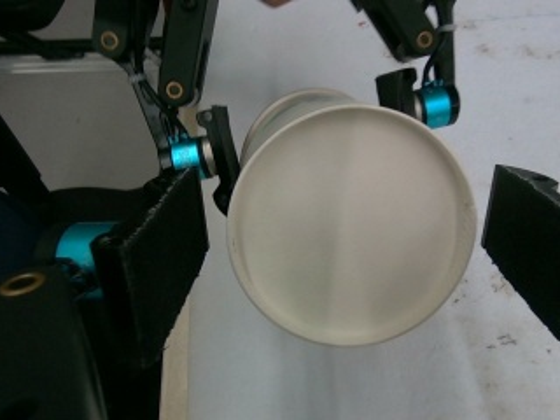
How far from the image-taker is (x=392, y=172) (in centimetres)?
8.3

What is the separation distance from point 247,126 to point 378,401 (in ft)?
0.639

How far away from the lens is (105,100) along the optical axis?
121.4 centimetres

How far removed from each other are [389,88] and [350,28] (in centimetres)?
24.3

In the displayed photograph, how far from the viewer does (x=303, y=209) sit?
0.284ft

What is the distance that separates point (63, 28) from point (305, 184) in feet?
5.195

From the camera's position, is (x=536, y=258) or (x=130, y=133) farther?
(x=130, y=133)

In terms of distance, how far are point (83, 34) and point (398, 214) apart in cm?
153.8

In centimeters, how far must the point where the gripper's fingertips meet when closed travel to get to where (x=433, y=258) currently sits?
3.0

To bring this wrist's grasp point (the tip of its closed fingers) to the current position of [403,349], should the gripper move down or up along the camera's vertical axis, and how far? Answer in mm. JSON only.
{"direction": "down", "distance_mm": 64}

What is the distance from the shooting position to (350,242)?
8.7 centimetres

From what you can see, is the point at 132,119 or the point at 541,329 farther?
the point at 132,119

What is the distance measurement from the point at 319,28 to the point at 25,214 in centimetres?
30.0

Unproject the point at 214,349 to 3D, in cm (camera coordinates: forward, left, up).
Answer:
(19.7, 3.3, -7.1)

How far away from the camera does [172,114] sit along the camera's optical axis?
0.126 meters

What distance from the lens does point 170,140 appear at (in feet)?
0.421

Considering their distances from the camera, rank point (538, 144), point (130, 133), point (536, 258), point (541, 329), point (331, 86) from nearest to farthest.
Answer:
point (536, 258) < point (541, 329) < point (538, 144) < point (331, 86) < point (130, 133)

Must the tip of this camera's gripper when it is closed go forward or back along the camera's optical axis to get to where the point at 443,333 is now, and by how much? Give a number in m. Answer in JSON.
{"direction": "forward", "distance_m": 0.079}

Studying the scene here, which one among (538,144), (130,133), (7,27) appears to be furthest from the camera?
(130,133)

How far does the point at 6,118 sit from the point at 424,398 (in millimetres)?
1392

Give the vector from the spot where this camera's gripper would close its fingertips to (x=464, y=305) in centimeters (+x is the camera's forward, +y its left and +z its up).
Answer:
(8.6, -8.0, -4.5)

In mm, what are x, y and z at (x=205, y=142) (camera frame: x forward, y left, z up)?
(126, 24, 22)

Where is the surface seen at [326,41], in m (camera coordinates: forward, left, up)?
(0.329, -0.041, 0.148)

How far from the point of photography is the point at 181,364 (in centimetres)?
19.4

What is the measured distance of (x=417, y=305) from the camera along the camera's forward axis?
89 millimetres

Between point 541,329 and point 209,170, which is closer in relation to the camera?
point 209,170

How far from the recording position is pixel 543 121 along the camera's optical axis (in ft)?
0.866
